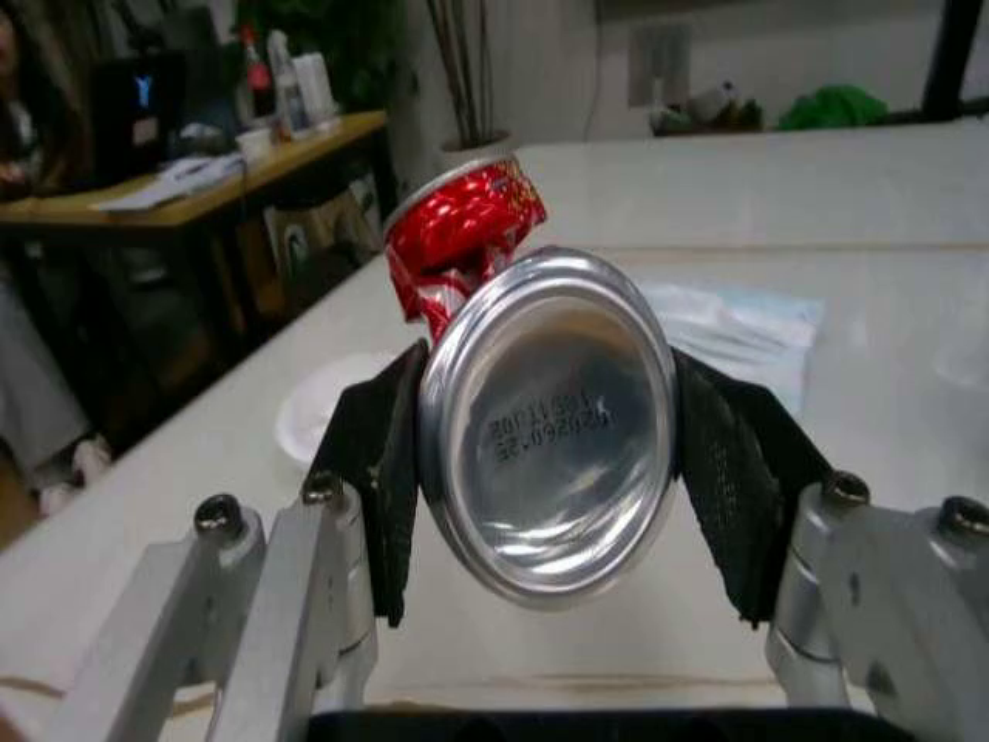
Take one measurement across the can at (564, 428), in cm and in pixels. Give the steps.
Physical size: about 5.9 cm
Edge pixels: (419, 419), (675, 435)
Apparent size = sqrt((675 - 419)^2 + (435 - 419)^2) = 256 px
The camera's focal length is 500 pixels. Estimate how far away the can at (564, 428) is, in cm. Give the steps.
Distance from the camera = focal length * physical size / apparent size = 500 * 5.9 / 256 = 11.5 cm
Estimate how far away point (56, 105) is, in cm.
162.7
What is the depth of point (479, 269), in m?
0.140
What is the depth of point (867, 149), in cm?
57.1
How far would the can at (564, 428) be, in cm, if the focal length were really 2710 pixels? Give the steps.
Distance from the camera = focal length * physical size / apparent size = 2710 * 5.9 / 256 = 62.5 cm
